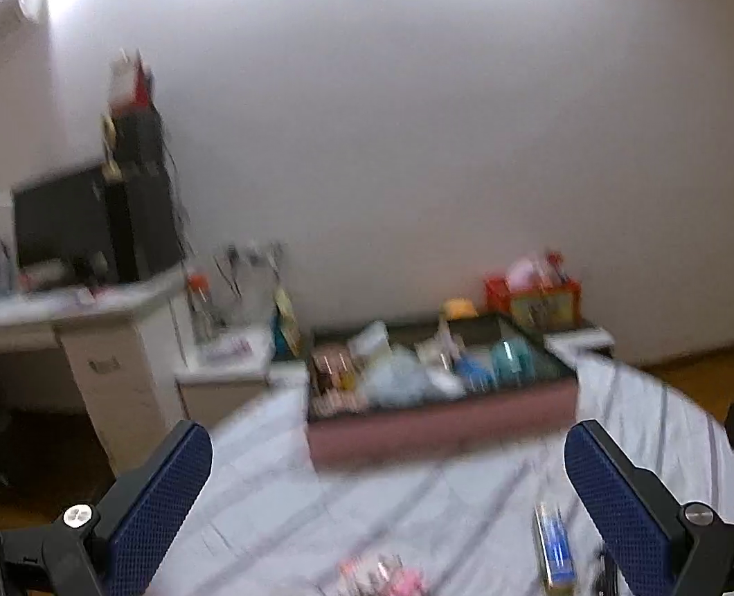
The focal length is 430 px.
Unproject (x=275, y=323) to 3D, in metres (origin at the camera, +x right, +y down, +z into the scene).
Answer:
(-0.307, 0.086, 1.413)

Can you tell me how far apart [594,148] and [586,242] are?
15.52 inches

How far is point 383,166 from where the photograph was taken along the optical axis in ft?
4.86

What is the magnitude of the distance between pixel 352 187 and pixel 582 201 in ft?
3.01

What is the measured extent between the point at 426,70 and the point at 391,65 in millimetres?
128

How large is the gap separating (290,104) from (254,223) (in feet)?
1.49

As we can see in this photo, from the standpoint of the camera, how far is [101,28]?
127.2 cm

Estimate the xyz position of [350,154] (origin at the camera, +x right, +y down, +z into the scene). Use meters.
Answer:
(-0.063, -0.514, 1.465)

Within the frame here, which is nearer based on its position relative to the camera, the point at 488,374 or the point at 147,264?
the point at 488,374

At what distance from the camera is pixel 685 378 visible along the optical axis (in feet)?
5.30

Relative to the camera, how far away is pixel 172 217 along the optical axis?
4.586ft

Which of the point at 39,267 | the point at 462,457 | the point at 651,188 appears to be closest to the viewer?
the point at 462,457

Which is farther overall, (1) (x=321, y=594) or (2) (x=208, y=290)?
(2) (x=208, y=290)

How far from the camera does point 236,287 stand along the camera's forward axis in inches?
61.49

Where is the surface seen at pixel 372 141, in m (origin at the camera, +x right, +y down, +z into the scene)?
(0.018, -0.560, 1.457)

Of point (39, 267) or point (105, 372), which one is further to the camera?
point (39, 267)

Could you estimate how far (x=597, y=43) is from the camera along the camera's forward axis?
1358mm

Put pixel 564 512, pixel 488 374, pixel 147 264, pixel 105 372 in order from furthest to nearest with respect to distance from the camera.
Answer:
1. pixel 147 264
2. pixel 105 372
3. pixel 488 374
4. pixel 564 512

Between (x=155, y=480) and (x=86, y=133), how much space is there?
187.0 centimetres

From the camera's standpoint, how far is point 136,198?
118.6 centimetres

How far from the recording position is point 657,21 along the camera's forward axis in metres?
1.31

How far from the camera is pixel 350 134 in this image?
1.45 m

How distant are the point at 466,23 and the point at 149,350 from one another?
1.56 metres
